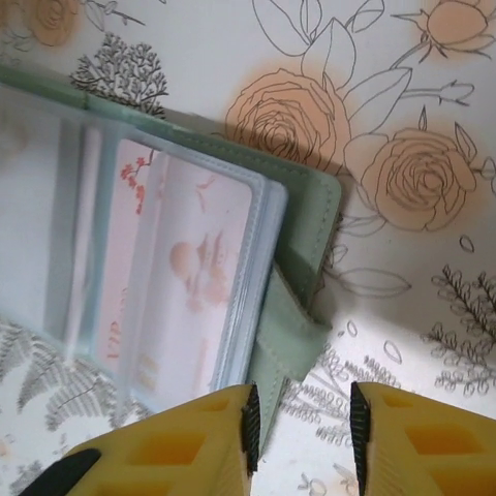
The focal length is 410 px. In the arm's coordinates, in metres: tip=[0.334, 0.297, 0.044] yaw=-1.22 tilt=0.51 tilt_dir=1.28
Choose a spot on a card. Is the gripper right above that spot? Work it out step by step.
Card: at (174, 280)
Where the gripper would land: (346, 352)
Offset right in the image ≈ -0.057 m
Offset up in the image ≈ 0.020 m
Image right, in the arm's axes = (cos(yaw), sin(yaw)) = (cos(-1.22), sin(-1.22)) = (0.344, -0.939)
Image up, in the arm's axes = (-sin(yaw), cos(yaw)) = (0.939, 0.344)
Move = offset right · image right + offset up · image up = -0.057 · (0.344, -0.939) + 0.020 · (0.939, 0.344) = (-0.001, 0.060) m
New position = tip + move = (0.334, 0.297) + (-0.001, 0.060) = (0.333, 0.357) m
Length of the move = √((-0.001)² + 0.060²) = 0.060 m
Lined up (within 0.02 m)? 0.060 ≥ 0.02, so no
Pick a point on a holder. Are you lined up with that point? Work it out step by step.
Holder: at (308, 207)
Where the gripper would land: (346, 352)
Offset right in the image ≈ -0.011 m
Offset up in the image ≈ 0.043 m
Image right, in the arm's axes = (cos(yaw), sin(yaw)) = (cos(-1.22), sin(-1.22)) = (0.344, -0.939)
Image up, in the arm's axes = (-sin(yaw), cos(yaw)) = (0.939, 0.344)
Move = offset right · image right + offset up · image up = -0.011 · (0.344, -0.939) + 0.043 · (0.939, 0.344) = (0.037, 0.025) m
New position = tip + move = (0.334, 0.297) + (0.037, 0.025) = (0.371, 0.322) m
Length of the move = √(0.037² + 0.025²) = 0.045 m
Lined up (within 0.02 m)? 0.045 ≥ 0.02, so no
